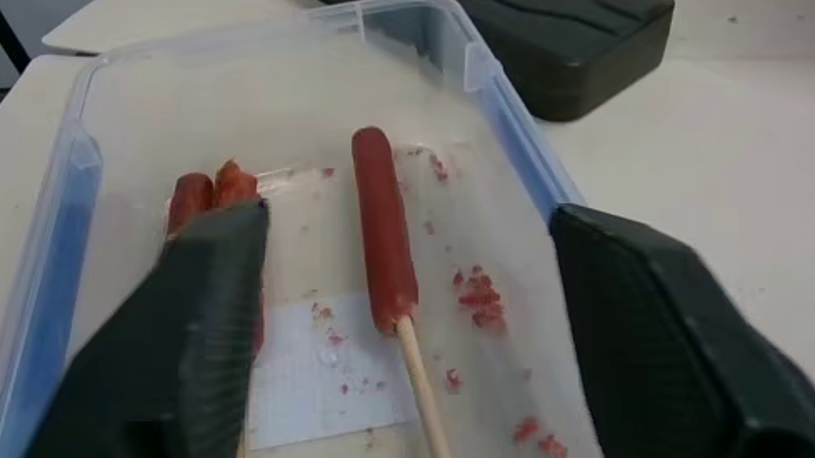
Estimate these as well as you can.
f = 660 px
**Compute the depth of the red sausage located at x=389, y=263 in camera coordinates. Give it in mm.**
210 mm.

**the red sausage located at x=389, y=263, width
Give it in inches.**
0.6 in.

